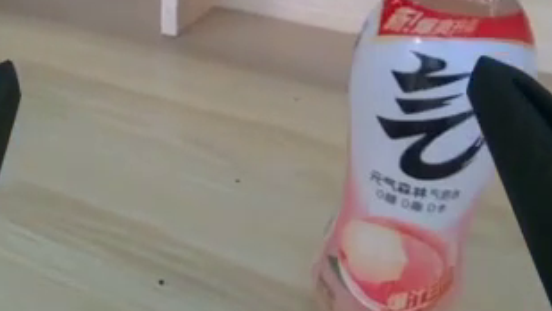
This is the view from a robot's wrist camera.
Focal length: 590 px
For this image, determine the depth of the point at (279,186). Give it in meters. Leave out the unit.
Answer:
0.403
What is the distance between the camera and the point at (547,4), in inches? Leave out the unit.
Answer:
21.4
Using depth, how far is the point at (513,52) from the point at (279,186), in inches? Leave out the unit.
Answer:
8.9
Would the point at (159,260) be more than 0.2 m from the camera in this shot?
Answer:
Yes.
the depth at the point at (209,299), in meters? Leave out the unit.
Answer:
0.318
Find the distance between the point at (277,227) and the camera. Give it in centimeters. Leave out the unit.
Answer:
37.0
